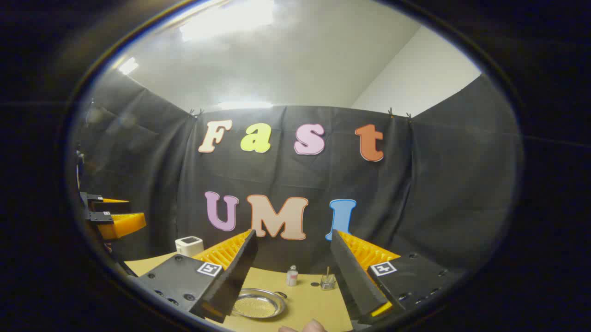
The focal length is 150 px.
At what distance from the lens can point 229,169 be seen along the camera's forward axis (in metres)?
0.931

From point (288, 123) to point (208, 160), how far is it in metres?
0.671

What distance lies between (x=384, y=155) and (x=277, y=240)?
3.099ft

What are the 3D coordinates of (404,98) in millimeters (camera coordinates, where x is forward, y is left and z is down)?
(1149, -1218, -909)

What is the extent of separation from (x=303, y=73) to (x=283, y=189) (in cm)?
218.9

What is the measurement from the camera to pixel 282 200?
87.0 centimetres

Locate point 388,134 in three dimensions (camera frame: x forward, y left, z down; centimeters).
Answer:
(92.3, -68.9, -29.7)

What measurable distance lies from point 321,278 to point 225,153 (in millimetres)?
1181

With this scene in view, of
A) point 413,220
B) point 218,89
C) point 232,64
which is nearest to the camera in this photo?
point 413,220

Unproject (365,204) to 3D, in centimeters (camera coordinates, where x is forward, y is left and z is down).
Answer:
(82.3, -42.9, 24.9)

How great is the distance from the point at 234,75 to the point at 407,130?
99.53 inches

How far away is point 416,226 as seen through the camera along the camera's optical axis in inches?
24.54

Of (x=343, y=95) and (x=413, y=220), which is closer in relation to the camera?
(x=413, y=220)

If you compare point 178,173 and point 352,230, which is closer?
point 352,230

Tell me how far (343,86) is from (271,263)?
302.0 cm

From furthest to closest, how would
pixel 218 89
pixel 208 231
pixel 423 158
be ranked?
pixel 218 89 → pixel 208 231 → pixel 423 158

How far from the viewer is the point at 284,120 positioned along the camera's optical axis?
1015 millimetres

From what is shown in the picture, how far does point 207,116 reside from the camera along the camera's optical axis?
1.090m

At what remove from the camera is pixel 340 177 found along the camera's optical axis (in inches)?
34.12

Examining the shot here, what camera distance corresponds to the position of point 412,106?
1.042m

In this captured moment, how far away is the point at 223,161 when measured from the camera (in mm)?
949

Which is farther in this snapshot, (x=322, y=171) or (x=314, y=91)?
(x=314, y=91)

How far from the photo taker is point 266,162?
926 mm
